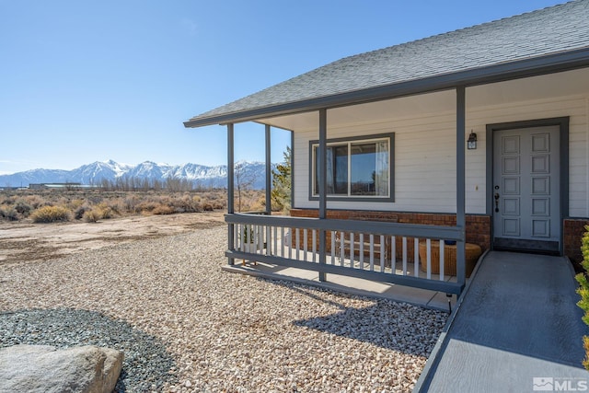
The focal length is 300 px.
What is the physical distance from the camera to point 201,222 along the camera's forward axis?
15.2 meters

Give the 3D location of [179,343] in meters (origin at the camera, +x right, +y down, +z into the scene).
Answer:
(-1.22, 1.55, 3.20)

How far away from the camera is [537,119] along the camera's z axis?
510cm

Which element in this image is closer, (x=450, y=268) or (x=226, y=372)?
(x=226, y=372)

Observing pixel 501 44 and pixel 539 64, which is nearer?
pixel 539 64

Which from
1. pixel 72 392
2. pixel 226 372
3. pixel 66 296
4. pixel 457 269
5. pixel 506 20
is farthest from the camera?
pixel 506 20

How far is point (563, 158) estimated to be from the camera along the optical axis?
4.90 m

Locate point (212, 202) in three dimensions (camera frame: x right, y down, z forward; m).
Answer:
(-6.54, 0.44, 24.06)

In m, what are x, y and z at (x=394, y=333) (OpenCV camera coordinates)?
(1.10, 1.51, 3.33)

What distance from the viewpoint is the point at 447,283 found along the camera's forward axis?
4.03 metres

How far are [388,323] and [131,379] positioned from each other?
270 cm

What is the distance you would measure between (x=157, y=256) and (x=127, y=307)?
354cm

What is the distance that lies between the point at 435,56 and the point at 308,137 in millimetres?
3441

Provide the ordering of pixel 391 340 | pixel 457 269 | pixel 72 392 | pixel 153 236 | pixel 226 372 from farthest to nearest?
pixel 153 236
pixel 457 269
pixel 391 340
pixel 226 372
pixel 72 392

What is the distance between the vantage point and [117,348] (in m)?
3.04

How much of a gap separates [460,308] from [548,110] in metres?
3.93

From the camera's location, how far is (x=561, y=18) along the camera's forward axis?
4.81m

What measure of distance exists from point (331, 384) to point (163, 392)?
1.34 m

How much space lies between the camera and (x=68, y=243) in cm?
972

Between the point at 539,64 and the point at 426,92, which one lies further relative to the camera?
the point at 426,92

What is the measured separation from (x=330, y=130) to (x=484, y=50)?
3.56m

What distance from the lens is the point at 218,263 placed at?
6754mm

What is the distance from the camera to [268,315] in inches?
154
